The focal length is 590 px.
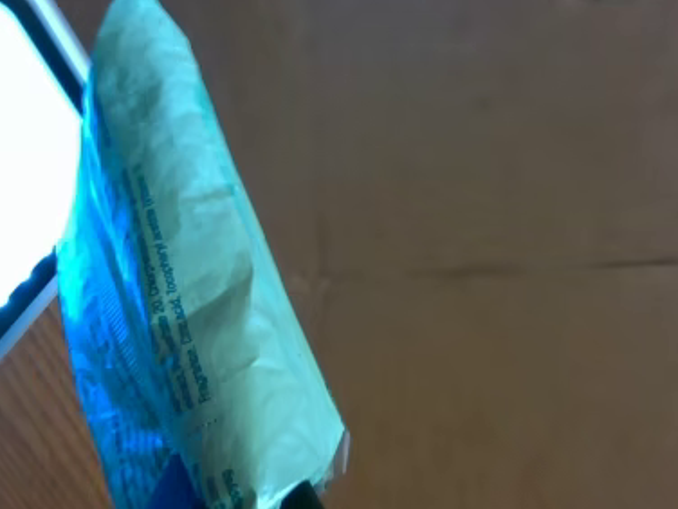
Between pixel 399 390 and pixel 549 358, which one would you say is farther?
pixel 399 390

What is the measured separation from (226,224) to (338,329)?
0.626ft

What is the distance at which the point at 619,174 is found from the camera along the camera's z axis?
0.700 feet

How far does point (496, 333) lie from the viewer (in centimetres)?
25.4

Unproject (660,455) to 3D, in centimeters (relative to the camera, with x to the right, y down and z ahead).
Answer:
(13.4, 8.5, 26.4)

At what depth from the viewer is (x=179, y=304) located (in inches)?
3.17

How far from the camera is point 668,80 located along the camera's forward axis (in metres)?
0.196

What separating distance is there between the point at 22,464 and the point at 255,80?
0.592 ft

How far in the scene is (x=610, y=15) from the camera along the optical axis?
19.1cm

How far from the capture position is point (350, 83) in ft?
0.711

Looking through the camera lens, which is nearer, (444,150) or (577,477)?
(444,150)

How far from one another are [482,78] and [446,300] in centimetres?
9.0

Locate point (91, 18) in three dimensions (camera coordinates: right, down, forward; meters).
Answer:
(-0.097, -0.092, 0.219)

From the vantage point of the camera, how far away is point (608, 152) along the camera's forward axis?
210 mm

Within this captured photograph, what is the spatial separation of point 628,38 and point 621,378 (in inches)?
5.18

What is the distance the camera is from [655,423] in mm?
257

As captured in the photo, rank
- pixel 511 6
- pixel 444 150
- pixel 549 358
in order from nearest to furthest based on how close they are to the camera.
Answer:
pixel 511 6
pixel 444 150
pixel 549 358

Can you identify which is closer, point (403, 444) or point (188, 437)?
point (188, 437)

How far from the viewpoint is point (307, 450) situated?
81 mm

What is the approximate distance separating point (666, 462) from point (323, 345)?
0.500 ft

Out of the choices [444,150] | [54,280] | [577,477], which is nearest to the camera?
[54,280]

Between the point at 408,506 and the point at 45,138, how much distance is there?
0.265 metres

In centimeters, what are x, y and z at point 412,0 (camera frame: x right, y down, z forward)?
(2.3, -8.3, 20.0)
